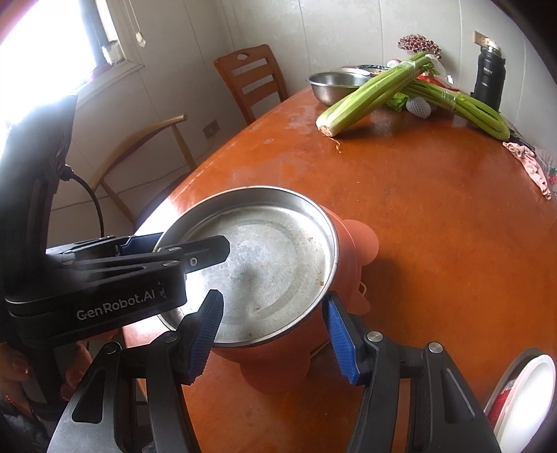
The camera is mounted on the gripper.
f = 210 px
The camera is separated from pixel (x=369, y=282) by 0.182 m.
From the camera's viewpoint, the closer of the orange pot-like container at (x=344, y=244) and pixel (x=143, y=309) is pixel (x=143, y=309).
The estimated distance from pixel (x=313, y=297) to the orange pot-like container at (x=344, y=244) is 0.047 m.
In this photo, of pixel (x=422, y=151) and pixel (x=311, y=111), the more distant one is pixel (x=311, y=111).
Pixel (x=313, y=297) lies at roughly 0.126 m from the camera.
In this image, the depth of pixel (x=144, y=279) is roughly 0.069 m.
